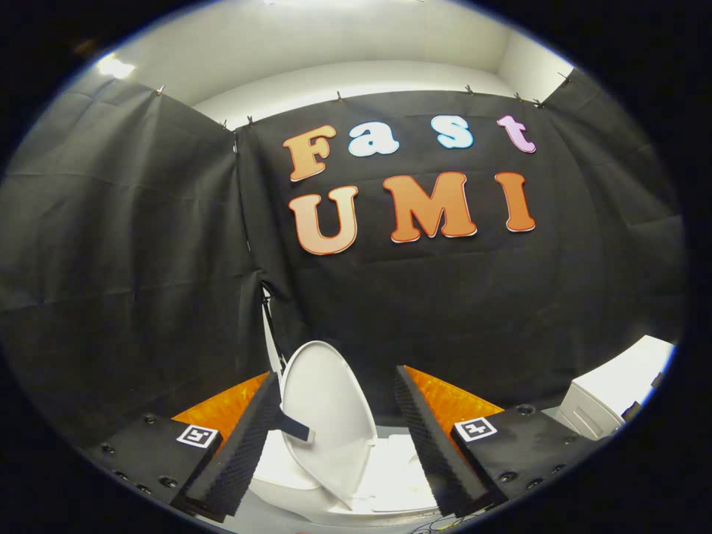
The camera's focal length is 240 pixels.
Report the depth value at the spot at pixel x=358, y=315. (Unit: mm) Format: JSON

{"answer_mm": 1075}

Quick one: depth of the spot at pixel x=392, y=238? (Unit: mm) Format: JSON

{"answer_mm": 1026}

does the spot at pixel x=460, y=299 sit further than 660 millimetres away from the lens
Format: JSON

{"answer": true}

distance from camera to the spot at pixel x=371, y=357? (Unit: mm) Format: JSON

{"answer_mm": 1076}

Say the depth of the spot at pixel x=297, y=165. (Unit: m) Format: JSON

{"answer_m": 1.128}

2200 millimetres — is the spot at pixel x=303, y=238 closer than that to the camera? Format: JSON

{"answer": true}

